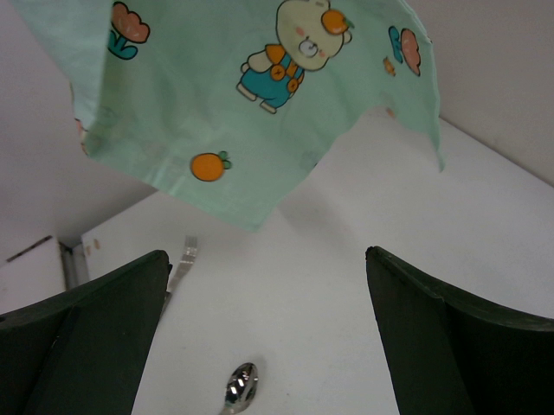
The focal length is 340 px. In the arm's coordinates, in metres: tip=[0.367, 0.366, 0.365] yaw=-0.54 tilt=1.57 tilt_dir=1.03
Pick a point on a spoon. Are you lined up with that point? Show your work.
Spoon: at (241, 385)
Going straight down, the gripper lands at: (333, 402)
Error right in the picture ≈ -0.108 m
Error up in the picture ≈ 0.020 m
Picture right, in the arm's axes = (cos(yaw), sin(yaw)) = (cos(-0.54), sin(-0.54)) = (0.858, -0.514)
Picture up, in the arm's axes = (-sin(yaw), cos(yaw)) = (0.514, 0.858)
Move = error right × picture right + error up × picture up = -0.108 × (0.858, -0.514) + 0.020 × (0.514, 0.858) = (-0.082, 0.073) m
New position = tip + move = (0.367, 0.366) + (-0.082, 0.073) = (0.285, 0.439) m
Distance to move = √((-0.082)² + 0.073²) = 0.110 m
Lined up (within 0.02 m)? 0.110 ≥ 0.02, so no
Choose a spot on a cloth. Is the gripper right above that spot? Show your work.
Cloth: at (209, 99)
Going straight down, the gripper lands at: (333, 402)
Error right in the picture ≈ -0.070 m
Error up in the picture ≈ 0.206 m
Picture right, in the arm's axes = (cos(yaw), sin(yaw)) = (cos(-0.54), sin(-0.54)) = (0.858, -0.514)
Picture up, in the arm's axes = (-sin(yaw), cos(yaw)) = (0.514, 0.858)
Move = error right × picture right + error up × picture up = -0.070 × (0.858, -0.514) + 0.206 × (0.514, 0.858) = (0.046, 0.213) m
New position = tip + move = (0.367, 0.366) + (0.046, 0.213) = (0.413, 0.579) m
Distance to move = √(0.046² + 0.213²) = 0.218 m
Lined up (within 0.02 m)? 0.218 ≥ 0.02, so no
